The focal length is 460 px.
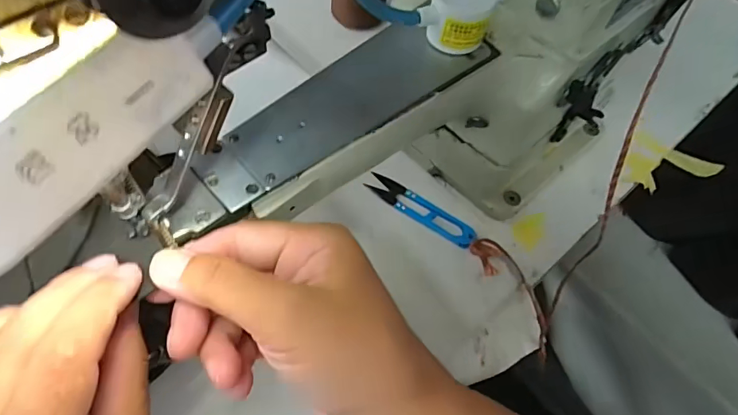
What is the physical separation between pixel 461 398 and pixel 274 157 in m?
0.148

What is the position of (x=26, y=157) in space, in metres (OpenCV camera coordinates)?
(-0.072, -0.010, 0.094)

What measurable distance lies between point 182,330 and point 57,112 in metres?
0.119

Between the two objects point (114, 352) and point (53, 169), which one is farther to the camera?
point (114, 352)

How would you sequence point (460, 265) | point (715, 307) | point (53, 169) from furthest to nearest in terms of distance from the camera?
point (715, 307) → point (460, 265) → point (53, 169)

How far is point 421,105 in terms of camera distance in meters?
0.274

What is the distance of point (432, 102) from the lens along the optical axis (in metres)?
0.277

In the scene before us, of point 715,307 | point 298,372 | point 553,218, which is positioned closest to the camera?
point 298,372

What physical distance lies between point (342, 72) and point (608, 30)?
0.569 feet

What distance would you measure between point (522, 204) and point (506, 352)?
13.2cm

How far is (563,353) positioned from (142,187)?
2.189 feet

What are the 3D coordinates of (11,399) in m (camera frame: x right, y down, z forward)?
(-0.115, 0.062, 0.144)

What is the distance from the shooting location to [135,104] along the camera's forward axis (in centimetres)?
11.1

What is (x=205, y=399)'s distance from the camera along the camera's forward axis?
0.990 ft

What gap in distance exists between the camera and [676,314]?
0.574m

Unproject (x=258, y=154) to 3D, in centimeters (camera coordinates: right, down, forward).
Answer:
(-5.9, -2.8, 24.3)

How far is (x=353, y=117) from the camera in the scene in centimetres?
25.9

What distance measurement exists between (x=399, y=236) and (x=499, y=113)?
0.387 ft

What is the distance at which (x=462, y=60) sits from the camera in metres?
0.286

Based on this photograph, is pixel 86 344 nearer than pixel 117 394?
Yes

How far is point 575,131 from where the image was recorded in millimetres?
448

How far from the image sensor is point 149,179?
22.4 cm

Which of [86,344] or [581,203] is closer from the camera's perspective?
[86,344]
